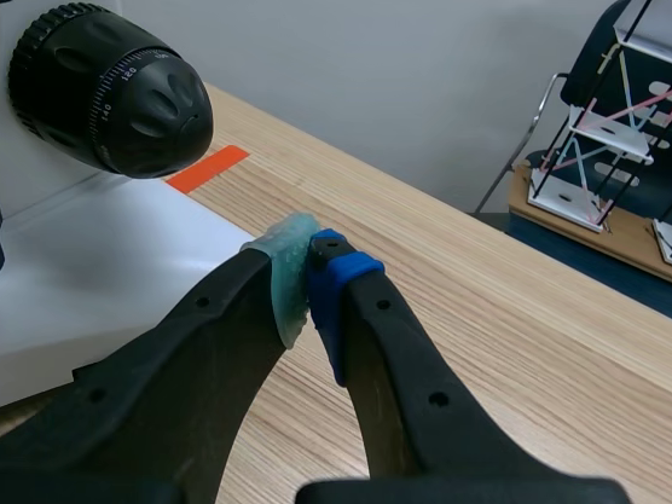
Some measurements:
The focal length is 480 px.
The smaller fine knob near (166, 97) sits 16.3 centimeters from the camera.
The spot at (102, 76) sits 15.8 centimeters from the camera.
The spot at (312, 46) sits 109.9 centimeters from the camera.
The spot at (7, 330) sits 18.3 centimeters from the camera.
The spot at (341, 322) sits 10.3 centimeters from the camera.
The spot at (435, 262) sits 34.4 centimeters from the camera.
